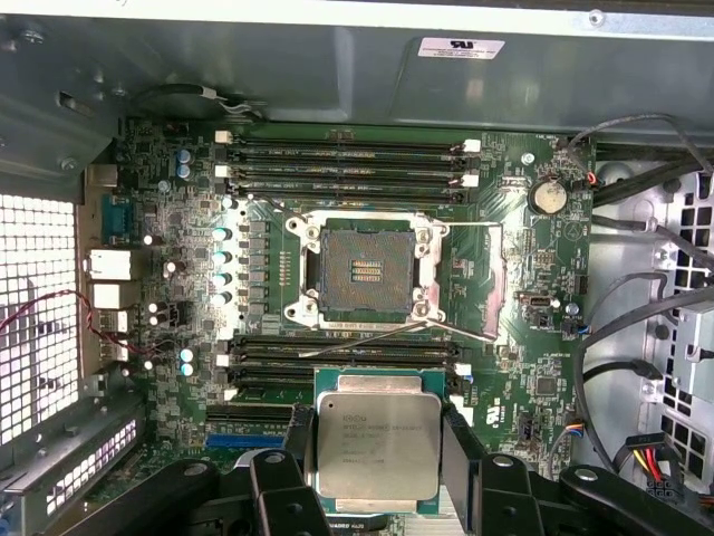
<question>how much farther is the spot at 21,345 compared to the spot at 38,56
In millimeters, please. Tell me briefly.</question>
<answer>Around 39 millimeters, I think.</answer>
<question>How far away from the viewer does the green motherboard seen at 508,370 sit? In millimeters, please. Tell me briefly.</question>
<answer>Somewhere near 293 millimeters.</answer>
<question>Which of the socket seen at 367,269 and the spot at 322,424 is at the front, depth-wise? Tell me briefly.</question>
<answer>The spot at 322,424, it seems.</answer>
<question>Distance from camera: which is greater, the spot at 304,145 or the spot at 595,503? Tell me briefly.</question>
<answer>The spot at 304,145 is farther.</answer>
